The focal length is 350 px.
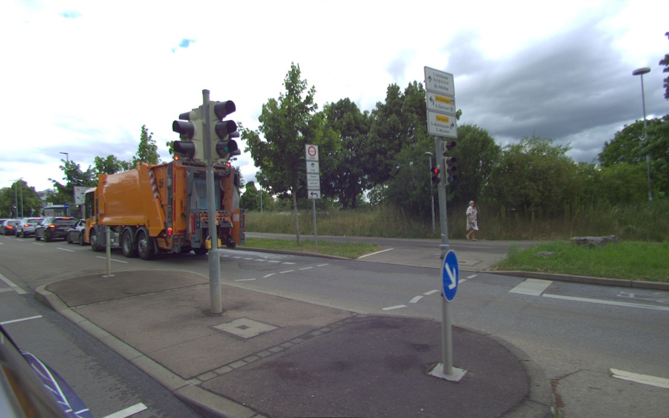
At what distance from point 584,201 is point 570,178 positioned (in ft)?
3.60

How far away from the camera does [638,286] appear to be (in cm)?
670

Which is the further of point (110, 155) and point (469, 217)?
point (110, 155)

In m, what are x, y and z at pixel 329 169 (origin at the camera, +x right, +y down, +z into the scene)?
(0.00, -1.53, 14.41)

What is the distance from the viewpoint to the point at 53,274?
9.61 m

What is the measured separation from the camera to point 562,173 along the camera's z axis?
14538 mm

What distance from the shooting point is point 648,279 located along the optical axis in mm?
6685

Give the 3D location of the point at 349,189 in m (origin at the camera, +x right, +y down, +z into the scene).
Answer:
(1.54, -1.37, 26.88)

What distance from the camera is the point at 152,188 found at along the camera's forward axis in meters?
11.6

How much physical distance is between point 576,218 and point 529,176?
251 cm

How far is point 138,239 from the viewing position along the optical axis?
12.3 meters

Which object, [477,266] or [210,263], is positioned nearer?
[477,266]

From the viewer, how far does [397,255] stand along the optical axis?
1156cm

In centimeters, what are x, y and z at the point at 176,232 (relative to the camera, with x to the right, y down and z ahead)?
(-474, 75, 1077)

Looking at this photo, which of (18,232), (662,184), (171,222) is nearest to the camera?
(171,222)

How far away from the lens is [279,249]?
45.4 feet

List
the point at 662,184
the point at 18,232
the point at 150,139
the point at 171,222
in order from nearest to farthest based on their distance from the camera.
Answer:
1. the point at 171,222
2. the point at 662,184
3. the point at 150,139
4. the point at 18,232

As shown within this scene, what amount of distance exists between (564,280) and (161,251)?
1222cm

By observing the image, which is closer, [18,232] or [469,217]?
[469,217]

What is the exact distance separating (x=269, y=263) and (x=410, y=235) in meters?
8.58

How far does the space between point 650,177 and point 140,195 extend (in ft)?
69.8

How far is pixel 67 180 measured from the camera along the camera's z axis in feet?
115

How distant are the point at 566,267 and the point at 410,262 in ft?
12.4
